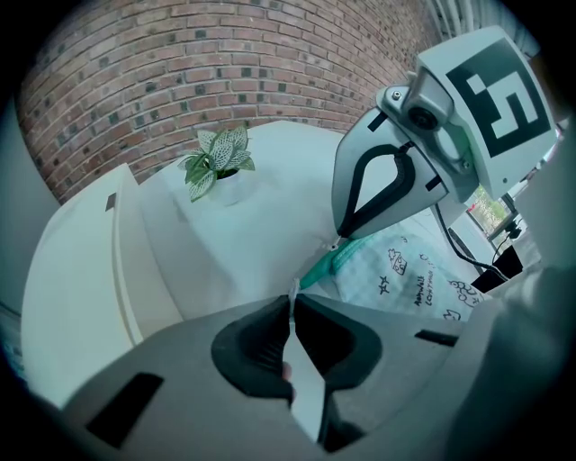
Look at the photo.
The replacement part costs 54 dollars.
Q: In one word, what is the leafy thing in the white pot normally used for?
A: Decoration
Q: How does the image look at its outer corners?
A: Dark, with fisheye vignetting
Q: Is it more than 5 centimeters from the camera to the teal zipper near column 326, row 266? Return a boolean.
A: True
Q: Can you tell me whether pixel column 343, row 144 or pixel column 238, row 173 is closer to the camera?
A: Pixel column 343, row 144
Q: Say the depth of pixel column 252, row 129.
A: 43 centimeters
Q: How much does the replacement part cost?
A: The replacement part costs 54 dollars.
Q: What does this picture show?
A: A gripper's wrist camera looks over a white table by a brick wall, with a potted plant, a second gripper and a printed fabric item with a teal edge.
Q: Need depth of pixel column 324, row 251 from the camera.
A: 14 centimeters
